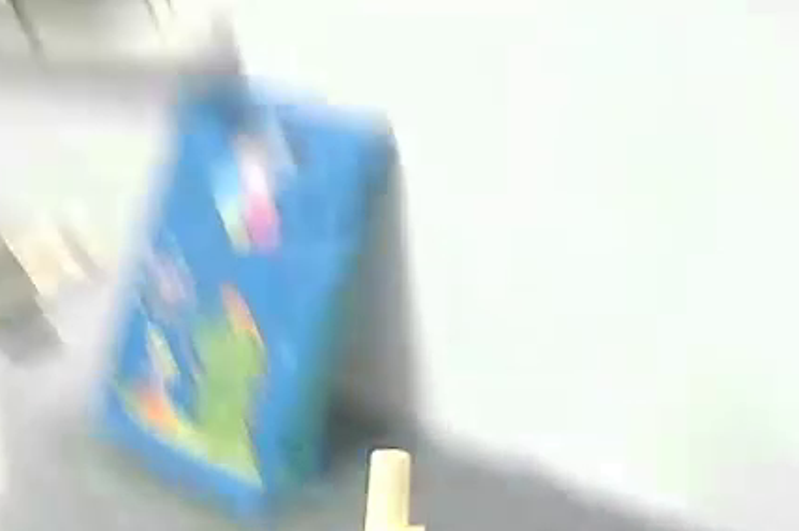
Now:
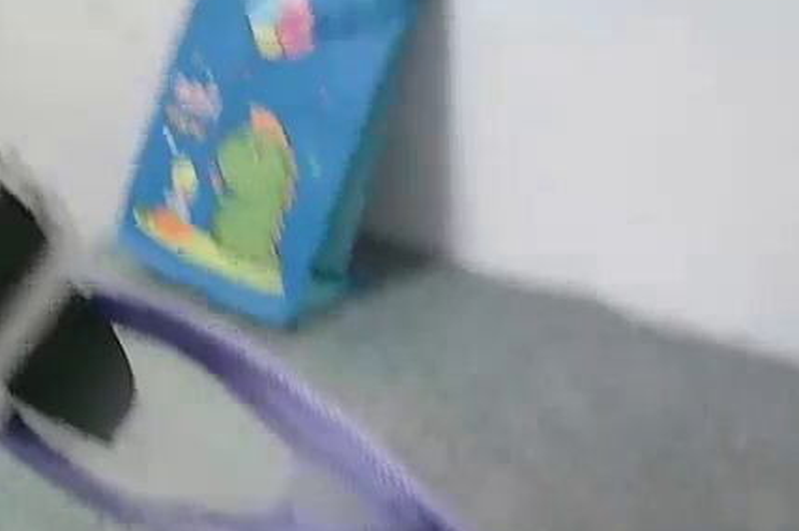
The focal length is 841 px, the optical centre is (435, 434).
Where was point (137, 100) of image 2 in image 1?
[109, 269]
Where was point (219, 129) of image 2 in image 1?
[194, 311]
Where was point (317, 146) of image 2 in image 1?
[281, 338]
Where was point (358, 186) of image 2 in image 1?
[320, 371]
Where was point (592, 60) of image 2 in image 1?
[526, 264]
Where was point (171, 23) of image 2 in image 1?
[141, 207]
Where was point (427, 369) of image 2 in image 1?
out of view
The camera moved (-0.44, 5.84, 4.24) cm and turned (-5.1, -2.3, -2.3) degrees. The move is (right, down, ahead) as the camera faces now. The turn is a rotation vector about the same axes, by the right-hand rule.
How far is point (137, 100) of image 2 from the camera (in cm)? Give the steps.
Same point in image 1: (109, 269)
Lens distortion: small
With the camera's turn undone = (109, 269) rotated by (5.1, 2.3, 2.3) degrees = (149, 180)
Parallax in y = 180 - 100 = 80 px
Pixels from centre = 180 - 434 = -254 px
Depth = (focal length * move down - pixels from centre * move ahead) / parallax = (841 * 5.84 - (-254) * 4.24) / 80 = (4911.44 - (-1076.96)) / 80 = 5988.4 / 80 = 74.9 cm
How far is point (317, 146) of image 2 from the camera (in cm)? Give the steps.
Same point in image 1: (281, 338)
Lens distortion: small
With the camera's turn undone = (281, 338) rotated by (5.1, 2.3, 2.3) degrees = (319, 257)
Parallax in y = 257 - 146 = 111 px
Pixels from centre = 257 - 434 = -177 px
Depth = (focal length * move down - pixels from centre * move ahead) / parallax = (841 * 5.84 - (-177) * 4.24) / 111 = (4911.44 - (-750.48)) / 111 = 5661.92 / 111 = 51.0 cm
